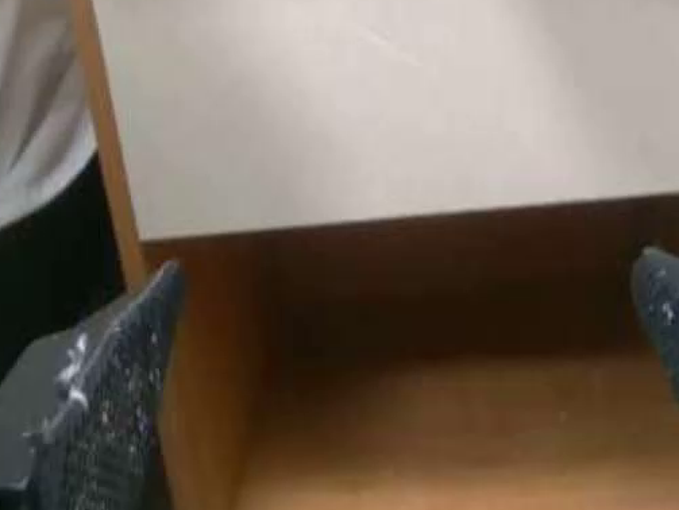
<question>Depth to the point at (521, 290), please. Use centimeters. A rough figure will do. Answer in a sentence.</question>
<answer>From where the picture was taken, the point at (521, 290) is about 68 cm away.</answer>
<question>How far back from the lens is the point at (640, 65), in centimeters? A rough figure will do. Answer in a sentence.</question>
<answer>Relative to the camera, the point at (640, 65) sits at a depth of 31 cm.</answer>
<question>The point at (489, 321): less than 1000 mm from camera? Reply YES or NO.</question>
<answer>YES</answer>
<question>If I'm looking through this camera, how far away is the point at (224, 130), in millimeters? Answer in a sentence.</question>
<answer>The estimated depth of the point at (224, 130) from the camera is 340 mm.</answer>
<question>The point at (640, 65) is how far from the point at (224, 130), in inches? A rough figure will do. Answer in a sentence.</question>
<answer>The Euclidean distance from the point at (224, 130) to the point at (640, 65) measures 8 in.</answer>
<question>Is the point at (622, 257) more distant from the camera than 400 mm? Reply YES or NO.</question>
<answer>YES</answer>
